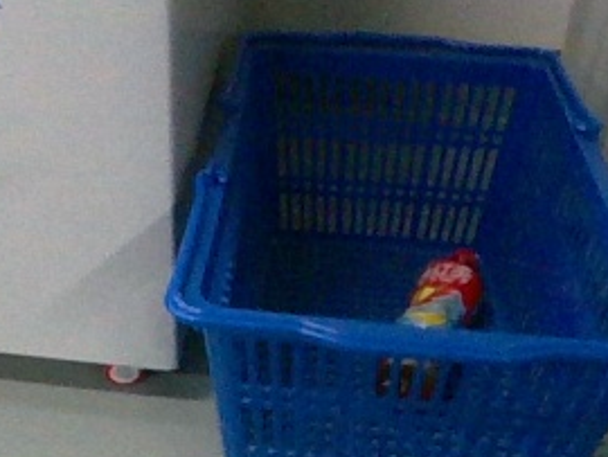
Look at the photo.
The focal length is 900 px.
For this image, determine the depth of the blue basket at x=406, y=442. Close to 0.703 m.
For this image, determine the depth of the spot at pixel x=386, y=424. Close to 0.690 m.
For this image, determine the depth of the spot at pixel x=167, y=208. Close to 0.713 m.
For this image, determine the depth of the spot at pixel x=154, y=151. Close to 0.683 m.
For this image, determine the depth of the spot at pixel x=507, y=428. Close to 0.680 m.
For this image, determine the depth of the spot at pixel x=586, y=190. Close to 0.741 m.
